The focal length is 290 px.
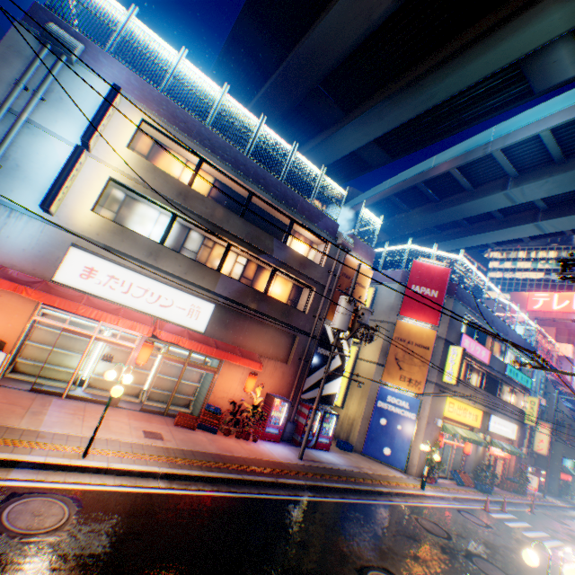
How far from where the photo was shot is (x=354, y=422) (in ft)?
62.7

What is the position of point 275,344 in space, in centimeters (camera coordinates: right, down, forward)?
(-66, 312, 1572)

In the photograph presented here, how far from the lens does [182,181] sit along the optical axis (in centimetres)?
1387

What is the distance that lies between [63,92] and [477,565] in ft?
72.8

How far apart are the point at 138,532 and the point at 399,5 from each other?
25002 mm

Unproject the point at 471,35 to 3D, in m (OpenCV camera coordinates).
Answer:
(10.64, -14.60, 16.66)

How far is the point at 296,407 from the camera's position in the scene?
1566 cm

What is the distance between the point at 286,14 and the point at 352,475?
28811 millimetres

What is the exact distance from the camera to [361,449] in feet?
60.1

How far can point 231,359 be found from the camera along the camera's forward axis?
13.0 meters

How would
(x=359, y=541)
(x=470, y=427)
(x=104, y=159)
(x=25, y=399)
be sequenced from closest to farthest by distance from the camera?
1. (x=359, y=541)
2. (x=25, y=399)
3. (x=104, y=159)
4. (x=470, y=427)

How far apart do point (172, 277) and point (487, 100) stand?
2505 centimetres

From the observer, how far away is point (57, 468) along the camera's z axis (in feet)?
22.5

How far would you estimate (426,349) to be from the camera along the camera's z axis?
19172 mm

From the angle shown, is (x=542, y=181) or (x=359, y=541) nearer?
(x=359, y=541)

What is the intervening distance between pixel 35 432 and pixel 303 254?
13933mm

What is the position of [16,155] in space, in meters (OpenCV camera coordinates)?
(-9.33, -4.54, 9.91)

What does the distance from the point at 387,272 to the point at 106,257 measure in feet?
60.4

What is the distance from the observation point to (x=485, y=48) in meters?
16.6

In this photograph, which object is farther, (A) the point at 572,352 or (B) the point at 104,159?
(A) the point at 572,352

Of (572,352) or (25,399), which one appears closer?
(25,399)

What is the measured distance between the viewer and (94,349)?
41.3 ft

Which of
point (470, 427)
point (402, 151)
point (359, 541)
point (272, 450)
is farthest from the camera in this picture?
point (402, 151)
